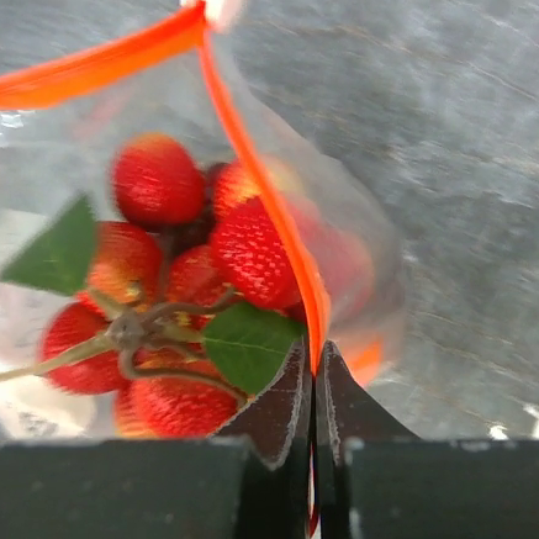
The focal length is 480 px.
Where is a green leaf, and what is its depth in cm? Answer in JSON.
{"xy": [248, 341], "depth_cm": 16.3}
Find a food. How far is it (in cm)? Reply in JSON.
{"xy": [95, 375], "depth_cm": 17.3}
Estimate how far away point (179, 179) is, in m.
0.19
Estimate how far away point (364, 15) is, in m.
0.33
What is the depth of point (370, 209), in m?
0.32
